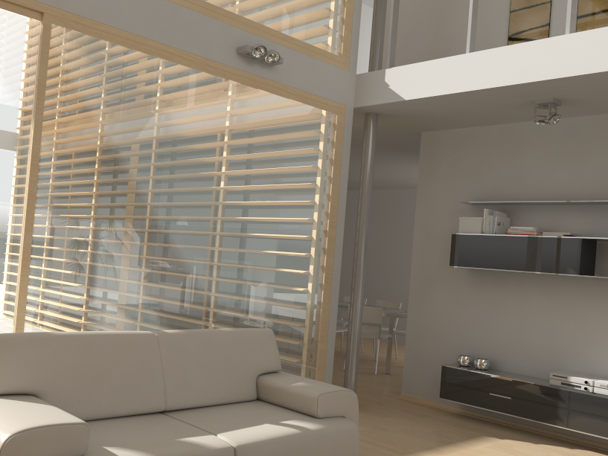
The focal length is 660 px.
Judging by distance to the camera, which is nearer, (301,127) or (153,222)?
(153,222)

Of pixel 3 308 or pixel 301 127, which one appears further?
pixel 301 127

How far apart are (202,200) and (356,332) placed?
200 cm

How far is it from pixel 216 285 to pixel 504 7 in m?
3.76

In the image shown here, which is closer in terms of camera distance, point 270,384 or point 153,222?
point 270,384

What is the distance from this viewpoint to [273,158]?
5.28 metres

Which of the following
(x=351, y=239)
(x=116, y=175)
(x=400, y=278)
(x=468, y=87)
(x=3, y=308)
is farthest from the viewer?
(x=351, y=239)

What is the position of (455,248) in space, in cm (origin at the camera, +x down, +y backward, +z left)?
(18, -595, -137)

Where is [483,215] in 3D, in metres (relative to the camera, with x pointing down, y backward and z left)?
(-0.12, -6.12, -1.67)

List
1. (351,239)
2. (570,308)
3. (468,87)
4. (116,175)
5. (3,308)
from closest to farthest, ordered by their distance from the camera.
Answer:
(3,308) < (116,175) < (468,87) < (570,308) < (351,239)

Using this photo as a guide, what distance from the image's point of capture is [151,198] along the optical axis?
452 centimetres

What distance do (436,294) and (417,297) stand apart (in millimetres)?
234

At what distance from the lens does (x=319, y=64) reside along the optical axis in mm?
5616

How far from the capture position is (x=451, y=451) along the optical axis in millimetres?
4731

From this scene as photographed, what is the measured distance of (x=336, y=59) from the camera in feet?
18.9

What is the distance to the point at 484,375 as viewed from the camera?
18.4 feet

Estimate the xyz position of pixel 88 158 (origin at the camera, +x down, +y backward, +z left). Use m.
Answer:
(-0.44, -4.21, 1.36)

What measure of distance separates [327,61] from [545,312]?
2846mm

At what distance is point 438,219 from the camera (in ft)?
21.2

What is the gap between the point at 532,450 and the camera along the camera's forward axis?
194 inches

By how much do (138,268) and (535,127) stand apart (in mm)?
3638

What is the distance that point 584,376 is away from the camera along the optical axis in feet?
17.1

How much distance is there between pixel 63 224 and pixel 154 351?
1094 mm
